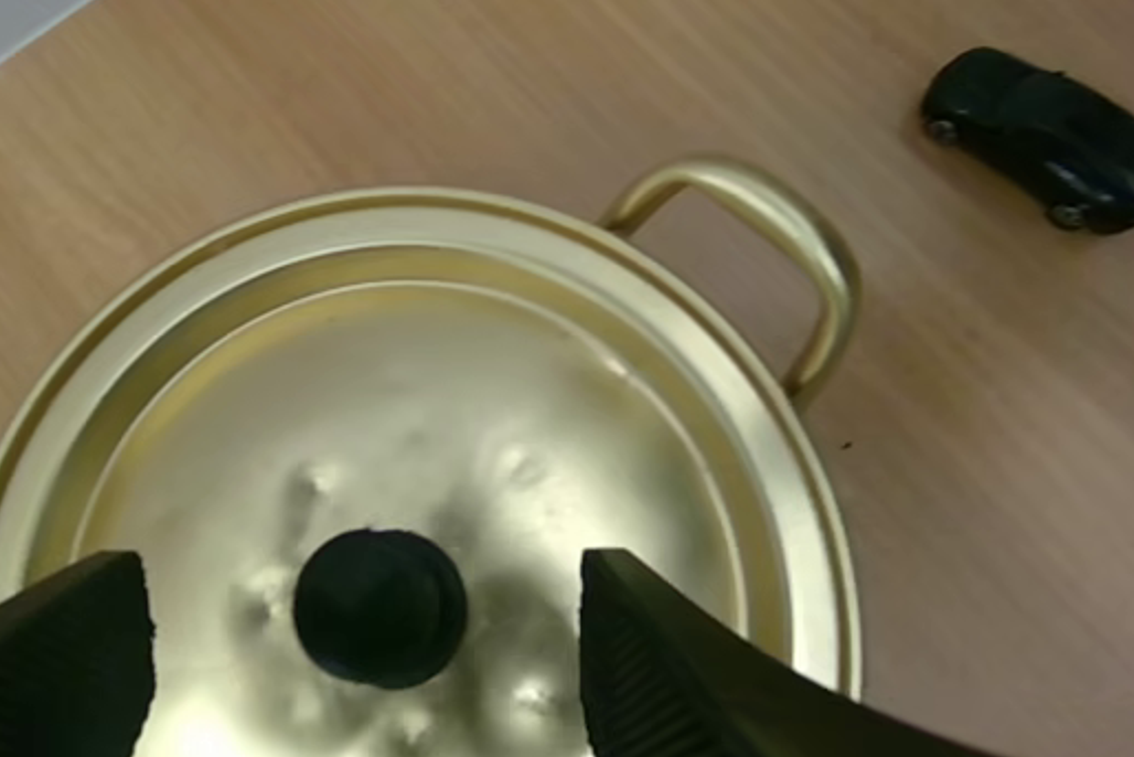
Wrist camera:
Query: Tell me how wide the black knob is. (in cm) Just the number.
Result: 3.1
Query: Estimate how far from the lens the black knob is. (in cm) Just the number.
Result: 13.9
